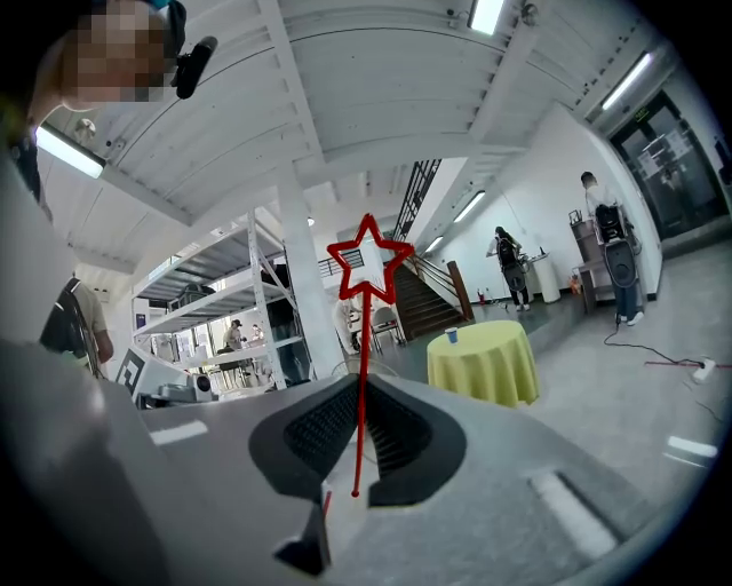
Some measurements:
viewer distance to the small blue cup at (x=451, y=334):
0.91 m
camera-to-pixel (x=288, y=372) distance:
1.59 m
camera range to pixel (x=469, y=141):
1.58 m
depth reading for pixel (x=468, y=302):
3.15 m
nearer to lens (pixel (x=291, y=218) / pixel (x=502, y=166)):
pixel (x=291, y=218)
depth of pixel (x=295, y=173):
1.56 m
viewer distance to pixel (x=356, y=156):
1.58 m
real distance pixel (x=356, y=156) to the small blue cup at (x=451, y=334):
1.91 m
